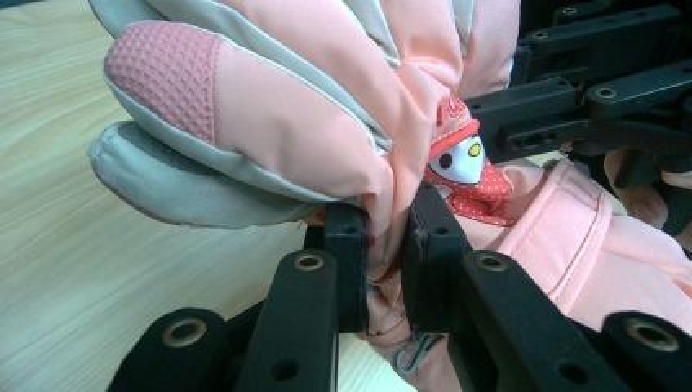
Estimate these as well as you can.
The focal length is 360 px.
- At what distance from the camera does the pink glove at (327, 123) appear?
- 71mm.
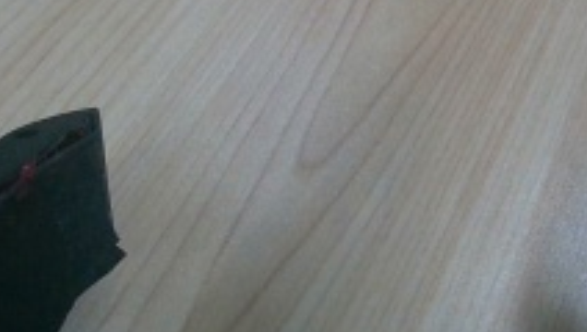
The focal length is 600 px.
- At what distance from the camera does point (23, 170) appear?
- 71mm.
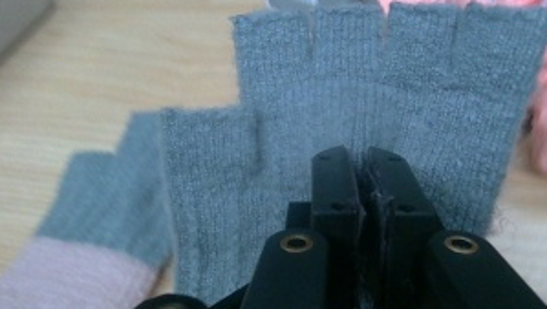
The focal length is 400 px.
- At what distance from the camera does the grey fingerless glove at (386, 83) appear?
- 110mm.
